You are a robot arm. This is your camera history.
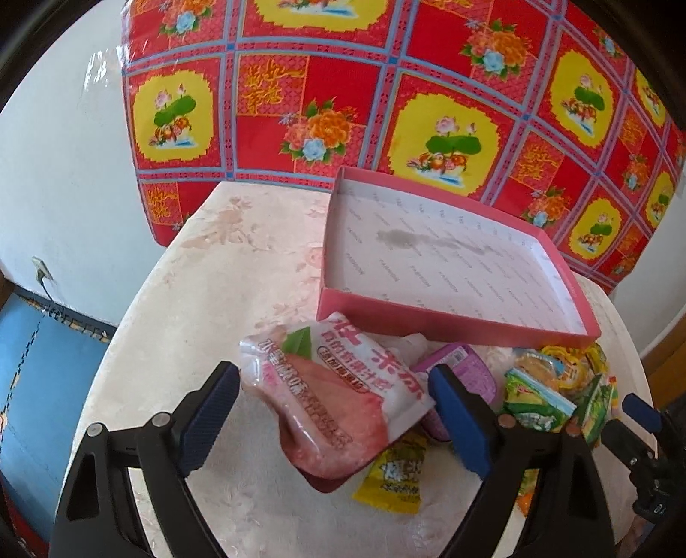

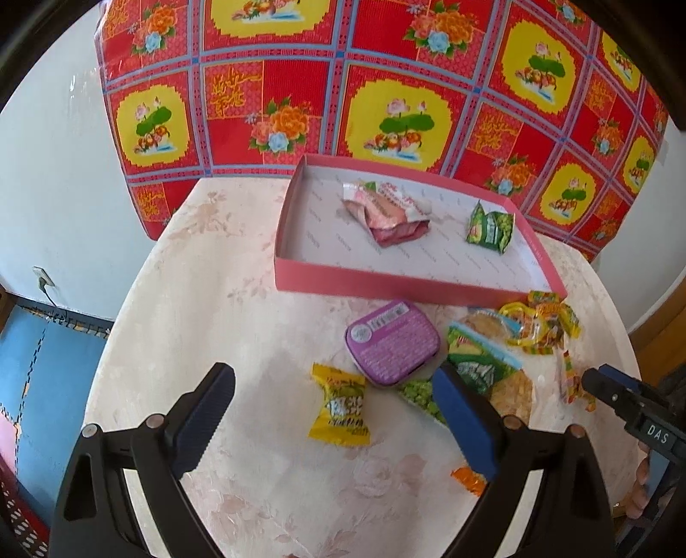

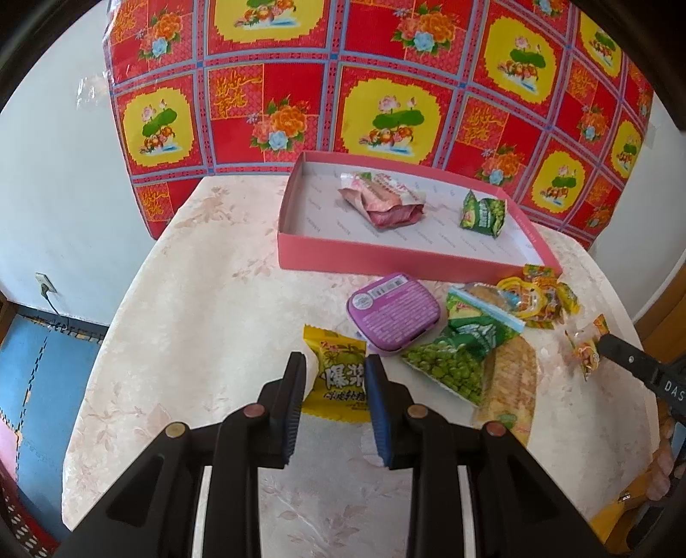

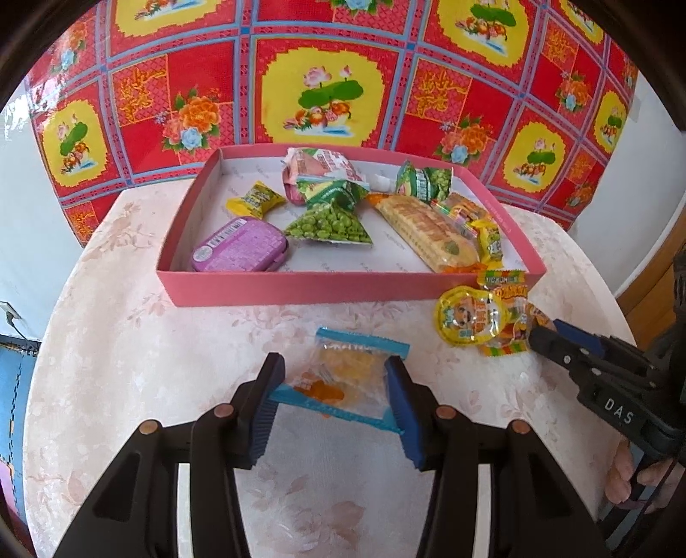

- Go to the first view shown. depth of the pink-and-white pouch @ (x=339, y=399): 8.8 cm
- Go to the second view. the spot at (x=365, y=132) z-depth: 24.6 cm
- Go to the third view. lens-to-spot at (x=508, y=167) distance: 27.6 cm
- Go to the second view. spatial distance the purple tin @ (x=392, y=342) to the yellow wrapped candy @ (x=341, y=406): 5.2 cm
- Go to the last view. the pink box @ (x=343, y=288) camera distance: 14.6 cm
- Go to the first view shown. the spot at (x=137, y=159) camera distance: 23.0 cm
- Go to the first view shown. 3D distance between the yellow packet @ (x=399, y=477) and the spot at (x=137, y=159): 39.2 cm
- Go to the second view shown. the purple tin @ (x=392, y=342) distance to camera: 15.5 cm
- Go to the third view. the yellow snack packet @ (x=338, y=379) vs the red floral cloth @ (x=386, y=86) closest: the yellow snack packet
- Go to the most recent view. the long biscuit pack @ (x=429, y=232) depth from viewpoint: 18.0 cm
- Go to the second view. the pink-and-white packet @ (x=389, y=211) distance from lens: 21.2 cm
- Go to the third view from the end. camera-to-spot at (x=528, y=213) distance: 30.3 cm
